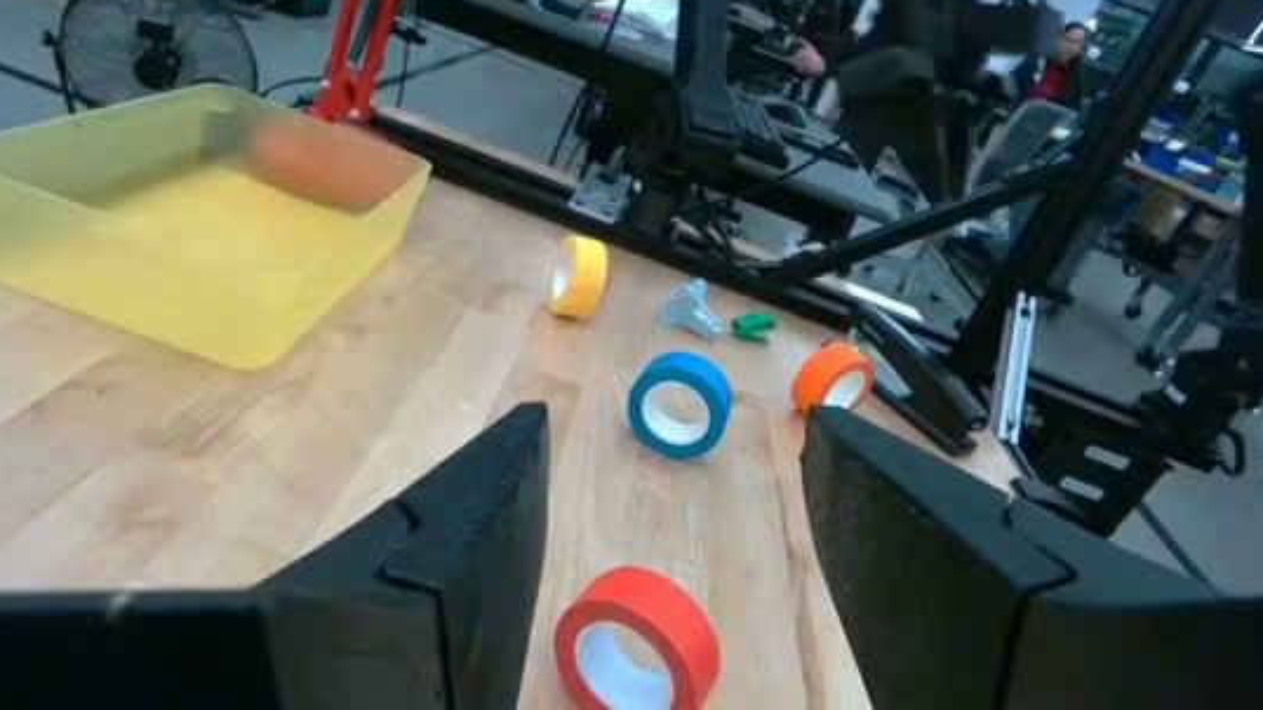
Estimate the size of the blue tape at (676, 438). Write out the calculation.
Real size: about 6.5 cm
Edge pixels: (679, 353), (679, 457)
Size in the image = 457 - 353 = 104 px
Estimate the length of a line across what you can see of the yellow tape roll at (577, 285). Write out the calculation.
Real size: about 6.2 cm
Edge pixels: (569, 315), (588, 238)
Size in the image = sqrt((588 - 569)^2 + (315 - 238)^2) = 79 px
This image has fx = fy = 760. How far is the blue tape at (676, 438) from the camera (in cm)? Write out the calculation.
Distance from the camera = focal length * real size / size in the image = 760 * 6.5 / 104 = 47.5 cm
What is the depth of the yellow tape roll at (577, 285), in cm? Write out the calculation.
Distance from the camera = focal length * real size / size in the image = 760 * 6.2 / 79 = 59.6 cm
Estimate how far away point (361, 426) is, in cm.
40.2
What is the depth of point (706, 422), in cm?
47.1
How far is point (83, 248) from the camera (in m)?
0.38
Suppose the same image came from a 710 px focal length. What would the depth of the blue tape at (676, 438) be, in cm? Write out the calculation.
Distance from the camera = focal length * real size / size in the image = 710 * 6.5 / 104 = 44.4 cm
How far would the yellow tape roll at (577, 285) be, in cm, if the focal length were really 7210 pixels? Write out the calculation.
Distance from the camera = focal length * real size / size in the image = 7210 * 6.2 / 79 = 565.8 cm
